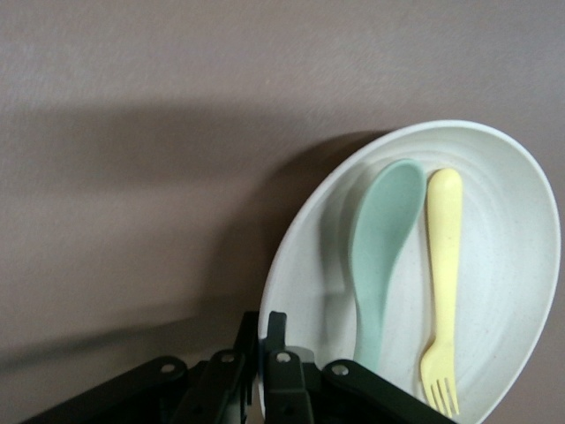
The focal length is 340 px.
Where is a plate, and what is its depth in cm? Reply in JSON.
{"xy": [510, 242], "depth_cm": 20.5}
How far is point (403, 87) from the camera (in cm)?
16.6
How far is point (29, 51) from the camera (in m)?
0.11
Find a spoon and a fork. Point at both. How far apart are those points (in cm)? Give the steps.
Spoon: at (391, 203), depth ≈ 16.3 cm
Fork: at (444, 207), depth ≈ 17.9 cm
Gap across the image ≈ 3.3 cm
Depth gap = 17.9 - 16.3 = 1.6 cm
Distance = √(gap across the image² + depth gap²) = √(3.3² + 1.6²) = 3.7 cm
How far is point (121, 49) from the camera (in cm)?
11.8
